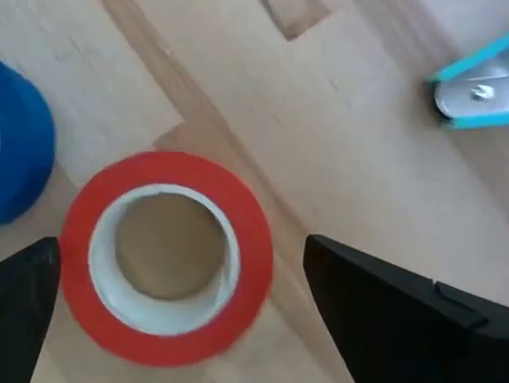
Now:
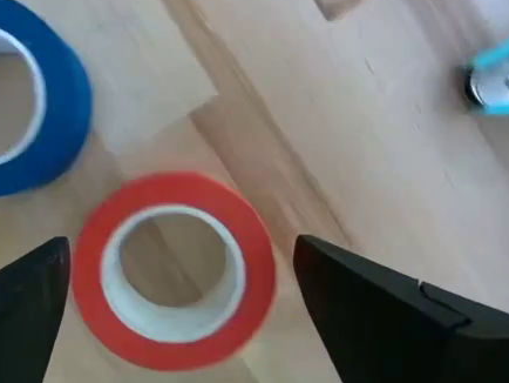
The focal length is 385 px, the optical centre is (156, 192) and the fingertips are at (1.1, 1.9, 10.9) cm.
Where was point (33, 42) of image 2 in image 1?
out of view
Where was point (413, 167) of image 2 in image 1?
[386, 184]
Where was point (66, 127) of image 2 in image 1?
[24, 159]
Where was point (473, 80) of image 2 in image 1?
[438, 94]
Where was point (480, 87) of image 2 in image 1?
[445, 100]
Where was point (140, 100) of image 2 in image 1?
[103, 130]
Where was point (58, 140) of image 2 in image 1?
[17, 173]
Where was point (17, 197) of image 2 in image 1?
out of view
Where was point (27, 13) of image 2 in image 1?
out of view
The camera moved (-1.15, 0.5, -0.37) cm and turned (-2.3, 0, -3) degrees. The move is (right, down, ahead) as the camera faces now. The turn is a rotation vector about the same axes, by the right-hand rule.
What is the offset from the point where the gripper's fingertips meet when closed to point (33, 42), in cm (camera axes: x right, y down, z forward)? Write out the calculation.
Match in image 1: out of view, so can't triangulate
Depth by eye ≈ 11.2 cm
Right of the camera = (x - centre x) × depth / focal length = (33 - 156) × 11.2 / 385 = -3.6 cm
Down from the camera = (y - centre y) × depth / focal length = (42 - 192) × 11.2 / 385 = -4.4 cm
From the fingertips = (right, down, depth) - fingertips = (-3.6, -4.4, 11.2) - (1.1, 1.9, 10.9) = (-4.7, -6.3, 0.3) cm
Between the fingers? no
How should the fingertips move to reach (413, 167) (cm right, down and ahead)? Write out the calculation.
Match in image 1: (386, 184)
Lens distortion: small
Without the rotation = (386, 184) rotated by (2.3, 0, 3) degrees = (387, 181)
Shift in x = 387 - 413 = -26 px
Pixels from centre = 387 - 156 = 231 px
Depth = (focal length × move right - pixels from centre × move ahead) / shift = (385 × (-1.15) - 231 × (-0.37)) / (-26) = (-442.75 - (-85.47)) / (-26) = -357.28 / (-26) = 13.7 cm
Right of the camera = (x - centre x) × depth / focal length = (413 - 156) × 13.7 / 385 = 9.1 cm
Down from the camera = (y - centre y) × depth / focal length = (167 - 192) × 13.7 / 385 = -0.9 cm
From the fingertips = (right, down, depth) - fingertips = (9.1, -0.9, 13.7) - (1.1, 1.9, 10.9) = (8.0, -2.8, 2.8) cm
Between the fingers? no
